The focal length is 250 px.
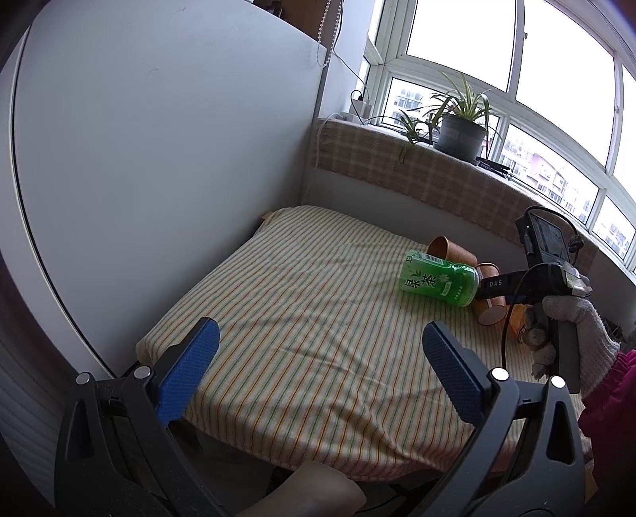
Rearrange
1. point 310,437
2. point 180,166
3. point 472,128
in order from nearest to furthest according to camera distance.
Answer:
point 310,437, point 180,166, point 472,128

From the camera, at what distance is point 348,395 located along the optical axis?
0.199 m

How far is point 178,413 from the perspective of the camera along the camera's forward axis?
6.1 centimetres

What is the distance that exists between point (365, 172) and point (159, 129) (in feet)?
1.565

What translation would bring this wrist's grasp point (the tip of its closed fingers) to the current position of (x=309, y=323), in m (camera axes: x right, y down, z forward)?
(-0.010, 0.046, 0.142)

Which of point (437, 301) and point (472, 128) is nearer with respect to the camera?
point (437, 301)

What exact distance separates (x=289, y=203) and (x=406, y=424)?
0.558 meters

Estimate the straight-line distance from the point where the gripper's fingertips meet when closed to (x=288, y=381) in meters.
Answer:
0.117

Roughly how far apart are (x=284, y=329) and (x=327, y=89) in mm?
581

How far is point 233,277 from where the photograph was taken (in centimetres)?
31.1

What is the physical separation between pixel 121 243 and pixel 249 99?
0.296m

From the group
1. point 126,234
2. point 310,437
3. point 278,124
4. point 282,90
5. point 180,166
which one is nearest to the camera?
point 310,437

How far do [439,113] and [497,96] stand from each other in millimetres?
887

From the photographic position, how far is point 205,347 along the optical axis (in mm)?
90

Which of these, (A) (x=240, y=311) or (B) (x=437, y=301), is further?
(B) (x=437, y=301)

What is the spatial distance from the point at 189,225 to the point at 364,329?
0.952ft

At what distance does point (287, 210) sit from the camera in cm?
51.9

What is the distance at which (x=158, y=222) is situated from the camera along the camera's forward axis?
276 millimetres

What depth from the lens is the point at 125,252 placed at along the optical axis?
0.774 ft

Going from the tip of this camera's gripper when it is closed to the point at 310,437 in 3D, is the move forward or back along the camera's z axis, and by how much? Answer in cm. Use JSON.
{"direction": "forward", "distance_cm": 3.3}

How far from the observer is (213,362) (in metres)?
0.203

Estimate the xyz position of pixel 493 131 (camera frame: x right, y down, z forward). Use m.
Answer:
(0.941, -0.652, 0.946)

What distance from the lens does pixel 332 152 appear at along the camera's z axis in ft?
1.927

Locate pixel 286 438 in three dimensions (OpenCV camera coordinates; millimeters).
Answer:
(-27, 155, 159)

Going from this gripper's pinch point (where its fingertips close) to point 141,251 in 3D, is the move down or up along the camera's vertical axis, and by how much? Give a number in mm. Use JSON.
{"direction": "up", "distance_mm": 36}

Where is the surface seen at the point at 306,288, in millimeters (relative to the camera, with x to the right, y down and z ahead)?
(-17, 47, 319)
